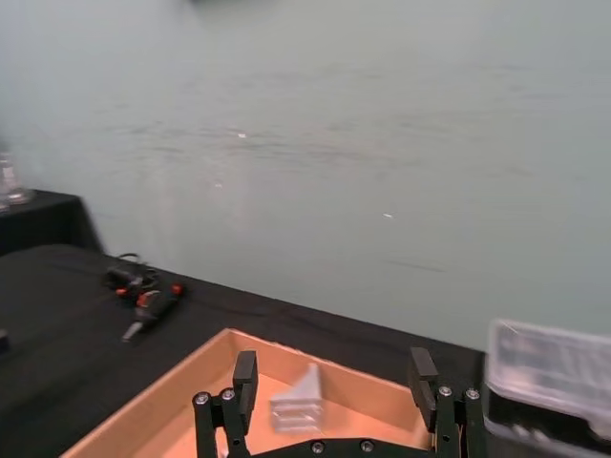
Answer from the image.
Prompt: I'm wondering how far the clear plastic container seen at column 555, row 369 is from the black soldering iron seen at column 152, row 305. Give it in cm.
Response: 42.0 centimeters

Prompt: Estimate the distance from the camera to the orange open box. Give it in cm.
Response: 30.6 centimeters

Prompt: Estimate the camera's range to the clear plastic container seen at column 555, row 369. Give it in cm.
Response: 28.5 centimeters

